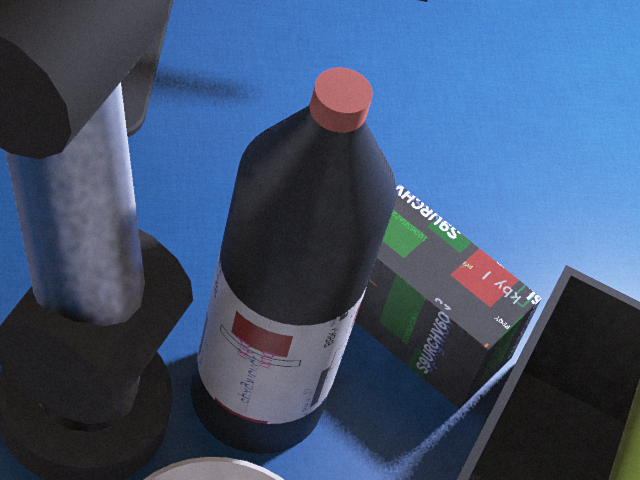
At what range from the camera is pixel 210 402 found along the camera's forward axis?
1.076 meters

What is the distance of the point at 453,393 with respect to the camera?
113.5cm

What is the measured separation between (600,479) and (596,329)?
4.11 inches

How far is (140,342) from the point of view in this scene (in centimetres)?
97.4

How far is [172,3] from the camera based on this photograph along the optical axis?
129.7 cm

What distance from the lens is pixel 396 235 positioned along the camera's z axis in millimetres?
1120

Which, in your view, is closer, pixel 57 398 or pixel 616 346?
pixel 57 398

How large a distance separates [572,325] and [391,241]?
0.129m

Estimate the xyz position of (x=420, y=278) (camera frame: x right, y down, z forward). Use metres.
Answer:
(0.065, 0.025, 1.103)

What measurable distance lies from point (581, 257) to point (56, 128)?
0.537 metres

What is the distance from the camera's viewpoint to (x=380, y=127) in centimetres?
127.2

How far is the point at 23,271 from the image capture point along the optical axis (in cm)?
114.6

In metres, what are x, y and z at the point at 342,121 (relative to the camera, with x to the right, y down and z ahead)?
(0.011, -0.060, 0.870)

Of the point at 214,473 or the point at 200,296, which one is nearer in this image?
the point at 214,473

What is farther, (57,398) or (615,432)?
(615,432)

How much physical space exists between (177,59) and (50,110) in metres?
0.489

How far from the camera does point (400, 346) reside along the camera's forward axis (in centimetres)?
114.6
